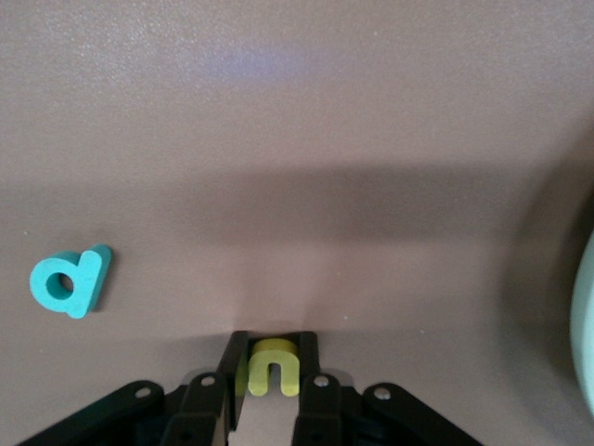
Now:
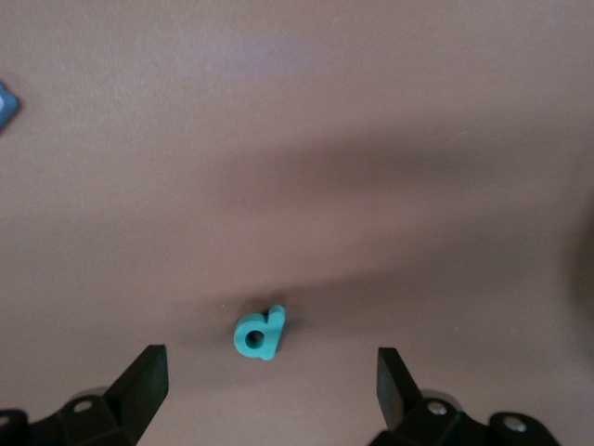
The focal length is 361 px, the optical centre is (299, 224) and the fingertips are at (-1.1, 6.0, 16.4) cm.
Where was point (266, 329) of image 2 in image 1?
[76, 274]
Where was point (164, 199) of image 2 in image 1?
out of view
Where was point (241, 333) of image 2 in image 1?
[42, 273]
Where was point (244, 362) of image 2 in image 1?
[42, 314]
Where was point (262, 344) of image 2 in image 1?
[70, 295]
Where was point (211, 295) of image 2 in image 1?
[11, 216]
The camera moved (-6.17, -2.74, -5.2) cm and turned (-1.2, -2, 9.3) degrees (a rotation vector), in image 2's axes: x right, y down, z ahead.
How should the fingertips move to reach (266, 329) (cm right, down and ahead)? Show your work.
Match in image 1: (76, 274)
Lens distortion: small
Without the rotation = (76, 274) rotated by (1.2, 2, -9.3) degrees = (104, 299)
Shift in x = 104 - 266 = -162 px
Pixels from centre = 104 - 299 = -195 px
Depth = (focal length * move right - pixels from centre * move ahead) / shift = (361 * (-6.17) - (-195) * (-5.2)) / (-162) = (-2227.37 - 1014) / (-162) = -3241.37 / (-162) = 20.0 cm
Right of the camera = (x - centre x) * depth / focal length = (266 - 299) * 20.0 / 361 = -1.8 cm
Down from the camera = (y - centre y) * depth / focal length = (329 - 224) * 20.0 / 361 = 5.8 cm
Offset = (right, down, depth) - fingertips = (-1.8, 5.8, 20.0) - (-1.1, 6.0, 16.4) = (-0.7, -0.2, 3.6) cm
Is that point where the fingertips would close? no
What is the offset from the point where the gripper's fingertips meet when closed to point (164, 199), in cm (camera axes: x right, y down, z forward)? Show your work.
Match in image 1: out of view, so can't triangulate
Estimated depth ~ 18.4 cm
Right of the camera = (x - centre x) * depth / focal length = (164 - 299) * 18.4 / 361 = -6.9 cm
Down from the camera = (y - centre y) * depth / focal length = (199 - 224) * 18.4 / 361 = -1.3 cm
Offset = (right, down, depth) - fingertips = (-6.9, -1.3, 18.4) - (-1.1, 6.0, 16.4) = (-5.8, -7.3, 2.0) cm
Is that point where the fingertips would close? no
